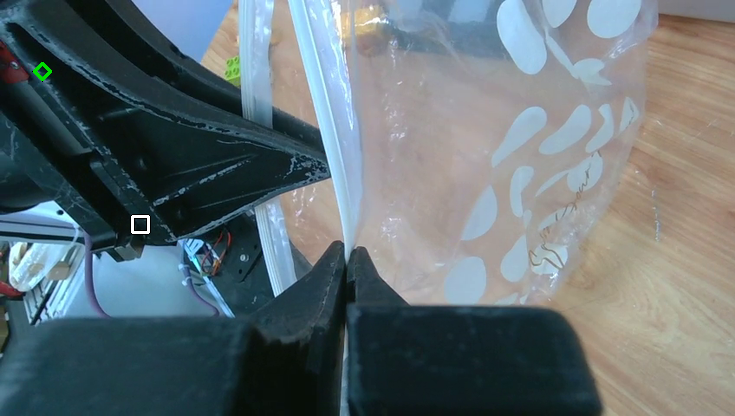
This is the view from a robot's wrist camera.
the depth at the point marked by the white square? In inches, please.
6.2 in

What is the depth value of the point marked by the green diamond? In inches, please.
4.4 in

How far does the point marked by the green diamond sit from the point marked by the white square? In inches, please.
2.7 in

